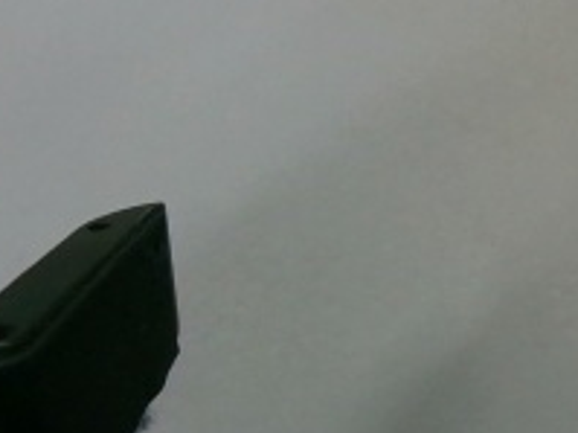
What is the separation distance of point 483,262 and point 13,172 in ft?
0.514

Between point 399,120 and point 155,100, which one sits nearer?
point 399,120

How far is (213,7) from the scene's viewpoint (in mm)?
243

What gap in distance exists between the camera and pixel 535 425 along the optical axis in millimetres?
145

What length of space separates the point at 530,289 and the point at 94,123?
0.154 metres

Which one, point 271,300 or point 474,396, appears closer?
point 474,396

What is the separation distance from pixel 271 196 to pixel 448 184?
0.054m

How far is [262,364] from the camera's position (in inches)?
6.70

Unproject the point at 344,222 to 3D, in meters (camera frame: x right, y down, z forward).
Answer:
(0.017, 0.002, 0.185)

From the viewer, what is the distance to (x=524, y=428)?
145 mm

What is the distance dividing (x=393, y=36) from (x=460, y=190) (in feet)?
0.219

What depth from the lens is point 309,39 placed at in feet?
0.732

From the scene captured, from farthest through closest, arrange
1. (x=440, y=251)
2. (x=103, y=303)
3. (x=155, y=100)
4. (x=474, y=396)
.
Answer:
1. (x=155, y=100)
2. (x=440, y=251)
3. (x=474, y=396)
4. (x=103, y=303)

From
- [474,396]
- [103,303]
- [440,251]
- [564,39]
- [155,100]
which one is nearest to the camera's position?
[103,303]

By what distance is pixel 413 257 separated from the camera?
0.570ft

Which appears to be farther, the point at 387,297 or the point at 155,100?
the point at 155,100

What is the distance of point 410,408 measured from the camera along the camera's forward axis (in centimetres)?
15.5

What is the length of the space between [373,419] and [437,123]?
0.091m

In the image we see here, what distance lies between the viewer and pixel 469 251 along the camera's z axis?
17.0 cm

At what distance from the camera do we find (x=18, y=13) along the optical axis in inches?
10.50

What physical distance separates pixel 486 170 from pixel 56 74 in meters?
0.160

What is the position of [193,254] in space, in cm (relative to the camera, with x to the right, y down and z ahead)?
(-2.7, 1.1, 19.2)

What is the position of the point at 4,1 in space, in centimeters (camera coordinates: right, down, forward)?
(-11.4, -8.8, 27.2)
